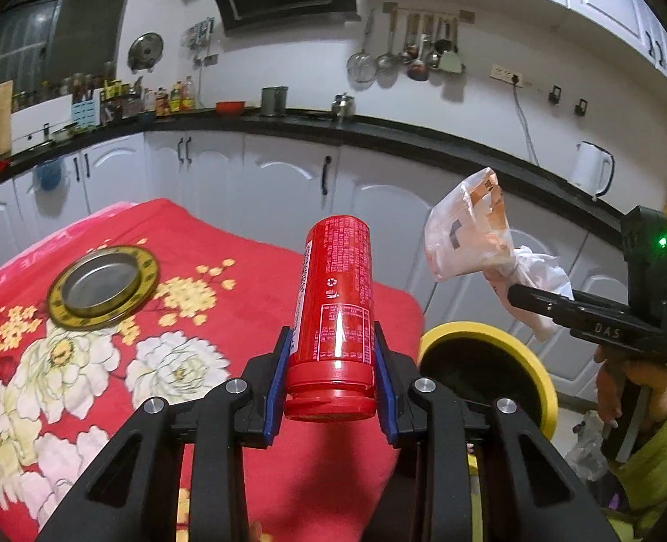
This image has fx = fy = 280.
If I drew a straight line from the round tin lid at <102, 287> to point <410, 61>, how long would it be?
53.8 inches
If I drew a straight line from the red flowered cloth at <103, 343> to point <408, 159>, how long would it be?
30.3 inches
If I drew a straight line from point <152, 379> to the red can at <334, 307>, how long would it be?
9.0 inches
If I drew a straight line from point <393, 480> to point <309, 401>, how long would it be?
11.8 inches
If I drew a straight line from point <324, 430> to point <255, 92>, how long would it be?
67.8 inches
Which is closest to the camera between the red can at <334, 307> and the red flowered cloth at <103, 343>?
the red can
